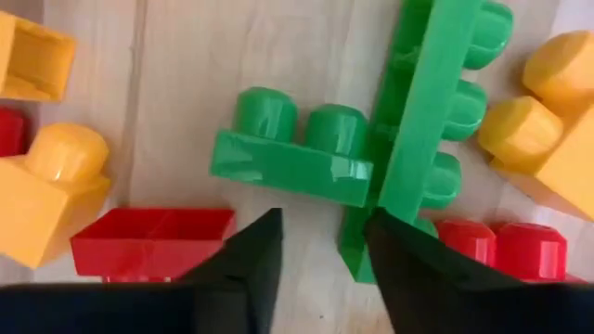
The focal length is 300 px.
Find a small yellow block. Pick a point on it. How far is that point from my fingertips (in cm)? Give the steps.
Where the fingertips would meet: pixel (327, 219), depth ~ 10.9 cm
Small yellow block: pixel (54, 184), depth ~ 12.0 cm
Forward = object depth - fingertip depth = 12.0 - 10.9 = 1.1 cm
Right of the fingertips ~ -10.8 cm
Down from the fingertips ~ -1.2 cm
Straight-line distance = sqrt(forward**2 + right**2 + down**2) = sqrt(1.1**2 + (-10.8)**2 + (-1.2)**2) = 10.9 cm
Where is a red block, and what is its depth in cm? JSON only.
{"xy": [143, 245], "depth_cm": 12.1}
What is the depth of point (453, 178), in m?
0.121
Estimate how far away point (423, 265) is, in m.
0.067
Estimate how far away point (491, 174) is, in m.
0.150
